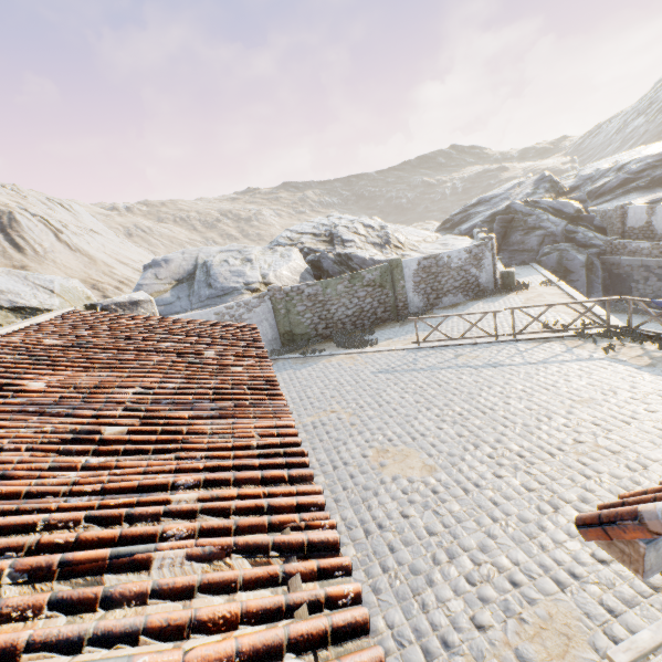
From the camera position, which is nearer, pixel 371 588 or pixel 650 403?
pixel 371 588

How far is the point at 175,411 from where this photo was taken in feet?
12.7

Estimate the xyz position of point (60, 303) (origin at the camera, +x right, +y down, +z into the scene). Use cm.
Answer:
(-1036, -107, 1375)

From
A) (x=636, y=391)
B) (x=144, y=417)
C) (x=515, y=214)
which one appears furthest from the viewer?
(x=515, y=214)

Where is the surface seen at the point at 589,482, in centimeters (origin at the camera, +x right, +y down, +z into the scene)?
(455, 266, 615)

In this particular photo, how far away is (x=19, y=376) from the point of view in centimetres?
422

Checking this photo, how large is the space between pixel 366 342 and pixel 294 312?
4005 millimetres

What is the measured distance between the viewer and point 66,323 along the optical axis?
7.05m

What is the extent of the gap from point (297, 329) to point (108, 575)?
1567cm

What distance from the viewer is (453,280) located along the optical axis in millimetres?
19371

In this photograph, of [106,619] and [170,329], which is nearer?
[106,619]

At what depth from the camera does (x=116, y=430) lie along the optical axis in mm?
3321

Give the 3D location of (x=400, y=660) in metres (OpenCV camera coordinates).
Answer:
(0.84, 3.95, 4.27)

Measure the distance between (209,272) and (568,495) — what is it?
17890 mm

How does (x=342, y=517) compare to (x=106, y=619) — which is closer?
(x=106, y=619)

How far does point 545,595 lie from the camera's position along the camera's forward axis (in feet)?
15.1

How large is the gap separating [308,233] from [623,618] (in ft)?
85.6

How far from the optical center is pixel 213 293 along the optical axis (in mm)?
17782

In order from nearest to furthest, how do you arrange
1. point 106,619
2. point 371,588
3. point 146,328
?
1. point 106,619
2. point 371,588
3. point 146,328

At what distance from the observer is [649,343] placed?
10.6 meters

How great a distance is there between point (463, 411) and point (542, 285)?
46.6 feet

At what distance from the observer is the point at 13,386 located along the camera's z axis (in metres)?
4.02

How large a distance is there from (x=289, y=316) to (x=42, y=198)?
71754mm
